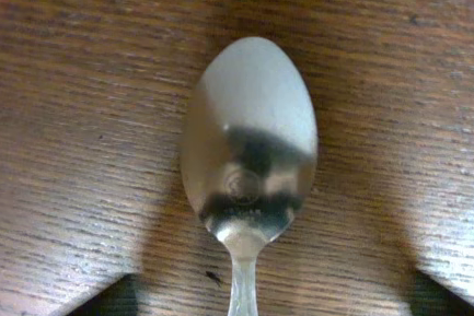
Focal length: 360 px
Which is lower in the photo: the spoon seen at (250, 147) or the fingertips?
The fingertips

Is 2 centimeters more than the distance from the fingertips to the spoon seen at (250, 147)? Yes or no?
No

